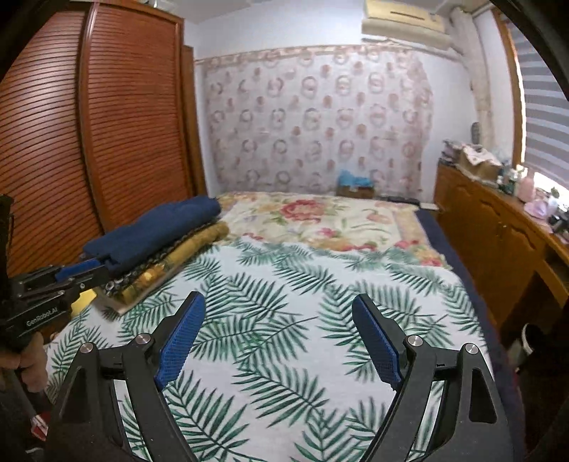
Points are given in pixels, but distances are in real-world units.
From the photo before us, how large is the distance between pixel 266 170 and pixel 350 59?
1.414 metres

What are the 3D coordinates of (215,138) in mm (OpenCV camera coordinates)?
(-664, -1027, 2097)

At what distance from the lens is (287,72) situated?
162.4 cm

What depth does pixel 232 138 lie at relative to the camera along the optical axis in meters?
2.055

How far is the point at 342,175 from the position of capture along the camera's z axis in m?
1.949

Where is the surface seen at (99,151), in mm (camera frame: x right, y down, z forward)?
(-754, -356, 646)

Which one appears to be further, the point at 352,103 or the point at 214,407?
the point at 352,103

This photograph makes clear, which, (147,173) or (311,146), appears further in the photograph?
(311,146)

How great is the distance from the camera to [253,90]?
5.819ft

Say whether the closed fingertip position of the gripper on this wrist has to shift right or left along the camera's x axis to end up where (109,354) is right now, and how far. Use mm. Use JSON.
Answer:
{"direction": "left", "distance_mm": 67}

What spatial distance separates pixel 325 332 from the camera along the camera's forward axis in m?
0.261

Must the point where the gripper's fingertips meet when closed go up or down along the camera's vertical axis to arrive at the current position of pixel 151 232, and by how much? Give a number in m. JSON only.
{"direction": "up", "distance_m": 0.042}

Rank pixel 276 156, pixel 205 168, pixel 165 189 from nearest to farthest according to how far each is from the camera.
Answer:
pixel 165 189 → pixel 276 156 → pixel 205 168

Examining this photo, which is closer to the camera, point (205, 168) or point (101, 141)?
point (101, 141)

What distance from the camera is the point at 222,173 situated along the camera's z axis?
2.279 m

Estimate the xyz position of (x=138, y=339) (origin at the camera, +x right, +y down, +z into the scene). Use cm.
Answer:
(-5.4, 4.0, 6.6)

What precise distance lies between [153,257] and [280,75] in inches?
80.10

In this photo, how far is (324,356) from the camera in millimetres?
230

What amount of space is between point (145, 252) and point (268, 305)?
0.731 ft

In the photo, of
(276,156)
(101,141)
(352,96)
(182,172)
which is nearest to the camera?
(101,141)

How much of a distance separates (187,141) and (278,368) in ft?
4.545

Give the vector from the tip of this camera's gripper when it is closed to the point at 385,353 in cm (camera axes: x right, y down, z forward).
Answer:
(4.1, 1.0, -5.9)

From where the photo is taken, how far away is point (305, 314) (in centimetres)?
29.2

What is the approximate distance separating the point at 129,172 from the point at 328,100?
171.7 centimetres

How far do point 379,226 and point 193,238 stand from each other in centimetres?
96.2

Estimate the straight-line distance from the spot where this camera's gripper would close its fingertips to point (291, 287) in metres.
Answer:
0.219

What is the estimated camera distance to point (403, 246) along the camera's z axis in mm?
872
